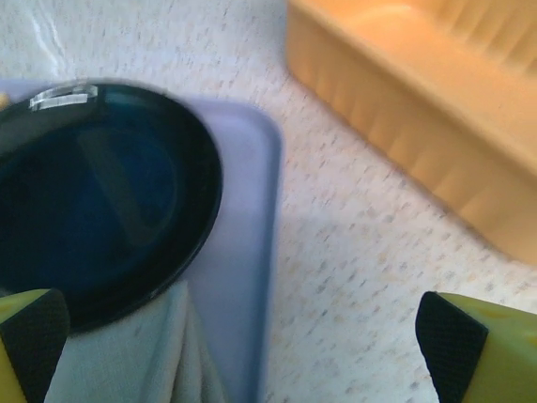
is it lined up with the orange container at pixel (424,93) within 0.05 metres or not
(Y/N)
N.
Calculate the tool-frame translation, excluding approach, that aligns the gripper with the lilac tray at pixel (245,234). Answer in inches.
0.1 inches to the right and 1.5 inches down.
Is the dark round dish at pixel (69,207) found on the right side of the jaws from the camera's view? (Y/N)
N.
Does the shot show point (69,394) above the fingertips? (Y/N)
N.
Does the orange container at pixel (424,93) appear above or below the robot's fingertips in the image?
Above.
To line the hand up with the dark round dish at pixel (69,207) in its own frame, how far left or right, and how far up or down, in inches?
3.4 inches to the left and 0.9 inches down.
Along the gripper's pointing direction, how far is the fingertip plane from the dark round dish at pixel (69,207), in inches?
Around 3.4 inches.
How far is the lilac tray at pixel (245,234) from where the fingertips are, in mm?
Around 94 millimetres.
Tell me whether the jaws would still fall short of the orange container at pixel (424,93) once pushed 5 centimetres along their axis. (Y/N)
Y.
